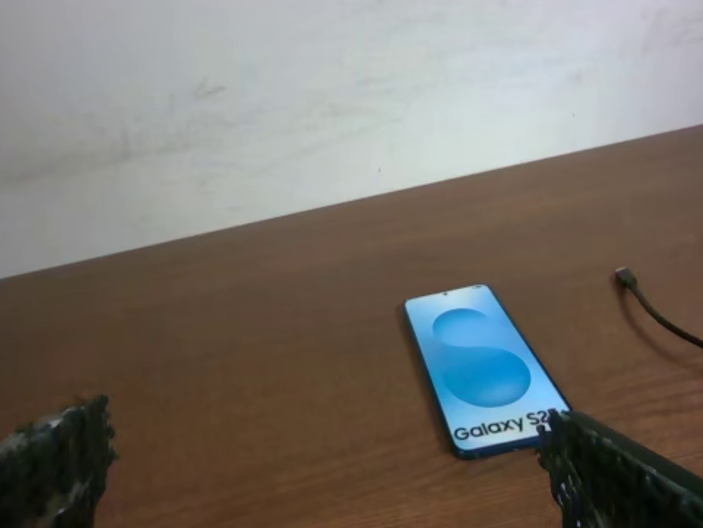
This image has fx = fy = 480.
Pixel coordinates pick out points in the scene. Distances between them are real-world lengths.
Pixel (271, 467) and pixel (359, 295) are 19 cm apart.
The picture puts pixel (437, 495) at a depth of 26 cm.
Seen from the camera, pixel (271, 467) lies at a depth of 30 cm.
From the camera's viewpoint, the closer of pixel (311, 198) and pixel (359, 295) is pixel (359, 295).
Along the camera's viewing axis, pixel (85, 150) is 55 cm out.
